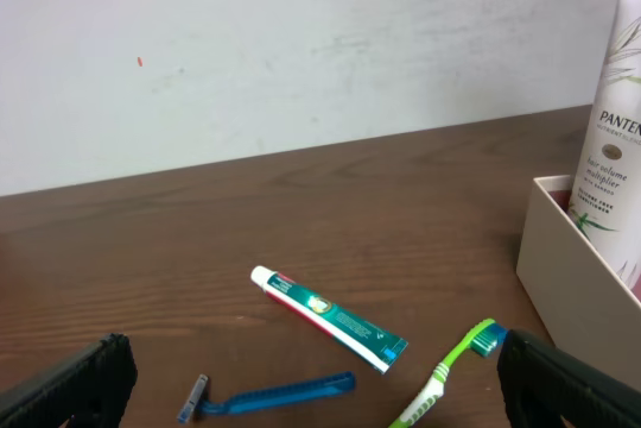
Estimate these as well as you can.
Assuming the lens faces south, is the toothpaste tube near [376, 345] east or west of the white Pantene bottle near [629, 176]? -> East
Which side of the toothpaste tube near [376, 345], left or right from the camera's view, can a gripper come in from sideways with no risk of bumping the white Pantene bottle near [629, 176]? -> Left
If this image loads line by line from the top down, which of the toothpaste tube near [376, 345] or the white Pantene bottle near [629, 176] appears on screen first? -> The white Pantene bottle
